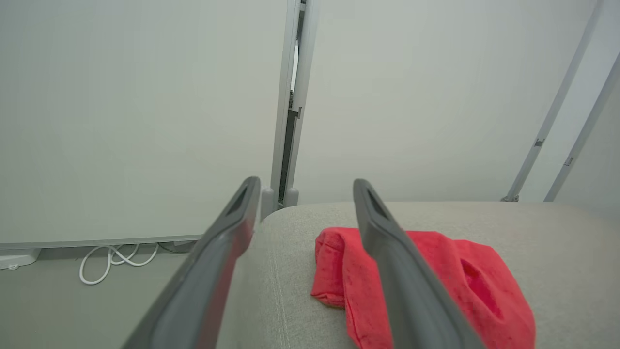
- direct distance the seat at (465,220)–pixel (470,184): 26 inches
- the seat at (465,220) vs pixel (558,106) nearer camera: The seat at (465,220)
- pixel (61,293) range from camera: 23 inches
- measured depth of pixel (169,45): 21 inches
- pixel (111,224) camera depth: 26 inches
